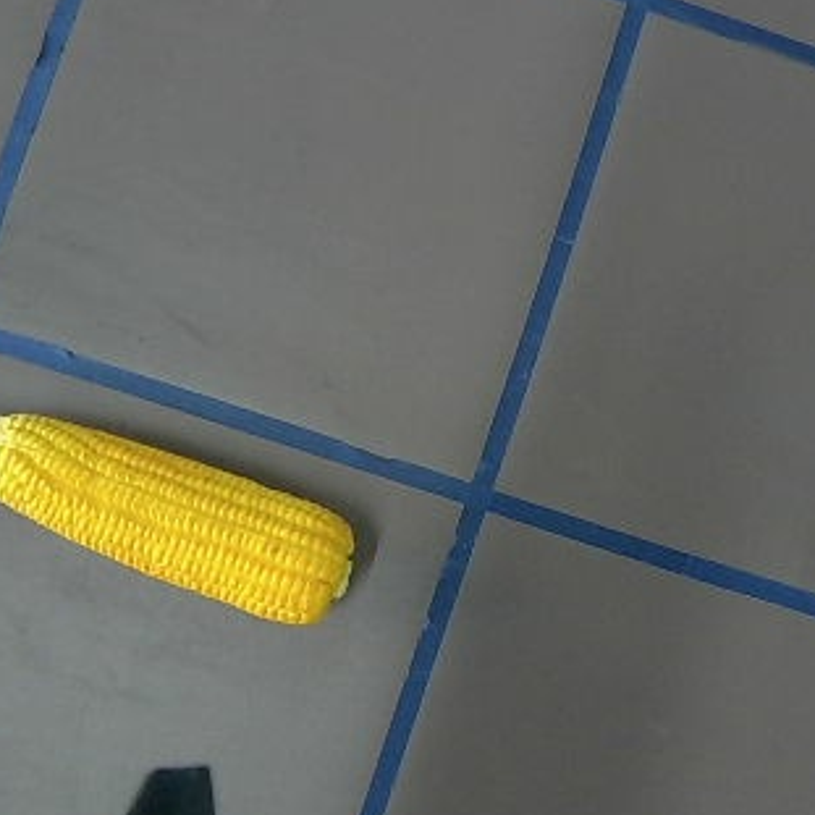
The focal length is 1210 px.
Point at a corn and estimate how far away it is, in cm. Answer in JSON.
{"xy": [260, 549], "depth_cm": 48.4}
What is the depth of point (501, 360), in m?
0.541
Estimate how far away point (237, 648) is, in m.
0.529
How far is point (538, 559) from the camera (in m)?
0.538
